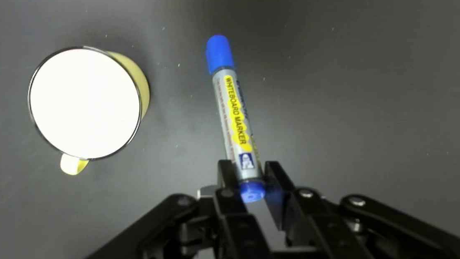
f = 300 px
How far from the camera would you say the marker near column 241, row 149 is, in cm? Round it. 17cm
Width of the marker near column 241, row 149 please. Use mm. 16mm
